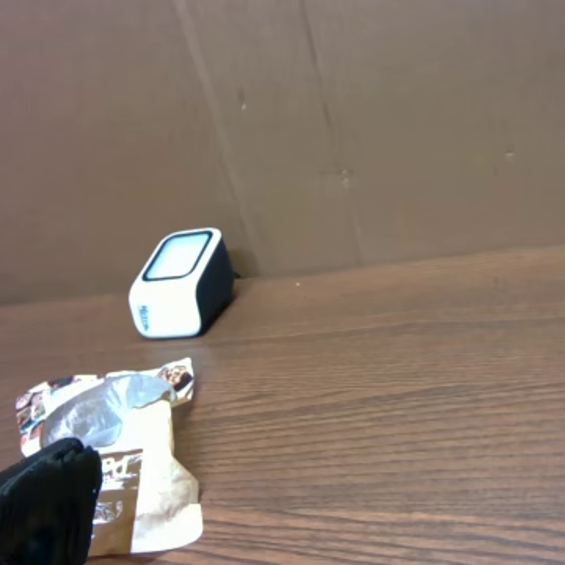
> How far away along the pointing direction is the snack bag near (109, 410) from the gripper fingertips?
9.5 in.
> Would the gripper have to move left or right to meet the snack bag?
Left.
